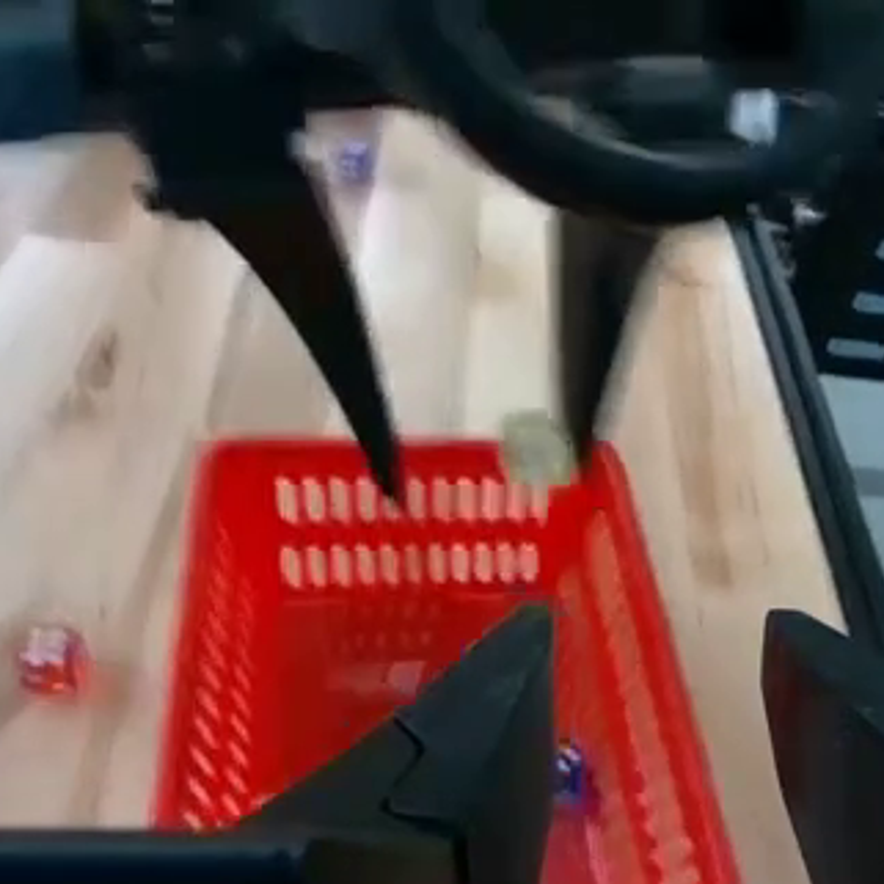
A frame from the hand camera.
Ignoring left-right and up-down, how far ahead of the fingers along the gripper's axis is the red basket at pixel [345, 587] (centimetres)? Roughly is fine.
I'd say 15 cm.
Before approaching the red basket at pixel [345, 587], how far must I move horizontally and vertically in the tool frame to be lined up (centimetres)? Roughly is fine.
Shift 8 cm to the left and 6 cm down.
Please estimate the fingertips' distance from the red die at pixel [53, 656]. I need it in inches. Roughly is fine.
It measures 8 in.
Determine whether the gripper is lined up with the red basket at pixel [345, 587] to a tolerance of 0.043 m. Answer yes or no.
No.
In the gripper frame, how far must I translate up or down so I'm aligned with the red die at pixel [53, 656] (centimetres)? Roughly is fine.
The TCP, moving up or down in the gripper frame to center on the red die at pixel [53, 656], needs to go 6 cm down.
